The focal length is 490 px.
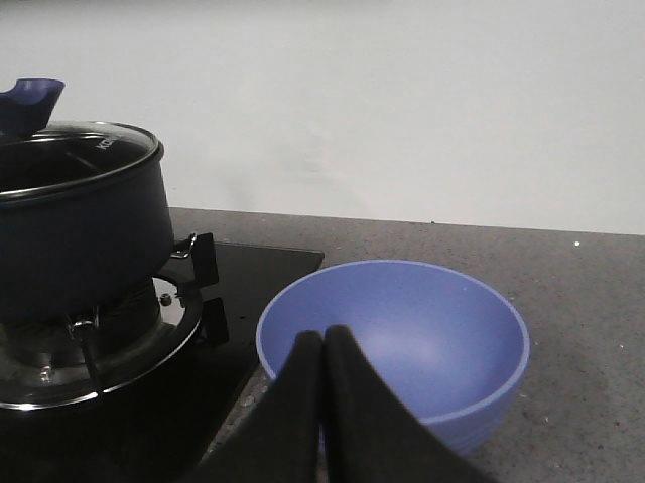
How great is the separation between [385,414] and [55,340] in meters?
0.330

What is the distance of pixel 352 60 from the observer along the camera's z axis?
54.1 centimetres

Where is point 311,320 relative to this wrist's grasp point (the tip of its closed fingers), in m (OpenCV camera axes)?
(-0.011, 0.029, 0.216)

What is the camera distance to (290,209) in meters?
0.638

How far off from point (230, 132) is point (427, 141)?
240mm

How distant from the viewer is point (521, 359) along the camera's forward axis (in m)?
0.244

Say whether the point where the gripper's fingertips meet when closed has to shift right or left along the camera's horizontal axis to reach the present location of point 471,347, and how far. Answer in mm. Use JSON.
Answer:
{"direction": "right", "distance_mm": 89}

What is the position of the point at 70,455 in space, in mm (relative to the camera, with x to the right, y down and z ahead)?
(-150, 131, 291)

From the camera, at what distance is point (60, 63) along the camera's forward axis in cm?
62.2

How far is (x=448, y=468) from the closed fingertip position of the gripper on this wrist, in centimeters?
5.7

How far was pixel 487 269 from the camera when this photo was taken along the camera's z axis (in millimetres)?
473

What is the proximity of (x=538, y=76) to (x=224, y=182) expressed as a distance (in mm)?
386

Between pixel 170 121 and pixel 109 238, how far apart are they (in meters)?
0.345

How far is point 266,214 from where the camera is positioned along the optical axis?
2.041ft

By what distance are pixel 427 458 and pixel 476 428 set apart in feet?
0.579

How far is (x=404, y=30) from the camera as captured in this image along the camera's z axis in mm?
517

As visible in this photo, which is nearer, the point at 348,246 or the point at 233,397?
the point at 233,397

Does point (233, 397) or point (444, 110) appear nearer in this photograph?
point (233, 397)

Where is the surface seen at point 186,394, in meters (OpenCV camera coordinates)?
(-0.094, 0.110, 0.333)

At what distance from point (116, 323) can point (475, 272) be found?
31.4 centimetres

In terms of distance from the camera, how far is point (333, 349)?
100 mm

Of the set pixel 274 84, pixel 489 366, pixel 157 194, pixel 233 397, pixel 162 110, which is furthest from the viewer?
pixel 162 110

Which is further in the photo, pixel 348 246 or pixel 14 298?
pixel 348 246

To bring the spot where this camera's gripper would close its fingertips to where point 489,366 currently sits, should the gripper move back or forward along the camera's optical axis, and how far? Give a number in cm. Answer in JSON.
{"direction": "forward", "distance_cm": 16.4}

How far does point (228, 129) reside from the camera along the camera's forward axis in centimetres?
60.8

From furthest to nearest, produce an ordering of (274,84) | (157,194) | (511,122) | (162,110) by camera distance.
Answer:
1. (162,110)
2. (274,84)
3. (511,122)
4. (157,194)

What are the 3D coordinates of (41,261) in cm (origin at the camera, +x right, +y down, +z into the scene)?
(-16.7, 1.8, 29.1)
